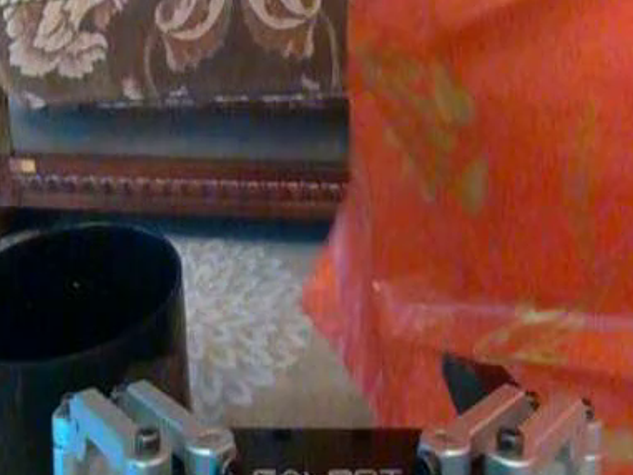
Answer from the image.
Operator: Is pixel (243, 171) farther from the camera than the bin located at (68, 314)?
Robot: yes
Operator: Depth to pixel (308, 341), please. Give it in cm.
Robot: I'd estimate 92.8 cm.
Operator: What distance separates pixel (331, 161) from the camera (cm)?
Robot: Around 105.1 cm.
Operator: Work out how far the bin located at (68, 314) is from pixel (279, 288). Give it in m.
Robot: Roughly 0.469 m in a straight line.
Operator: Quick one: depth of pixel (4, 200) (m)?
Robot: 1.080 m or so.
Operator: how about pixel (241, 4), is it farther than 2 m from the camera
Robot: no
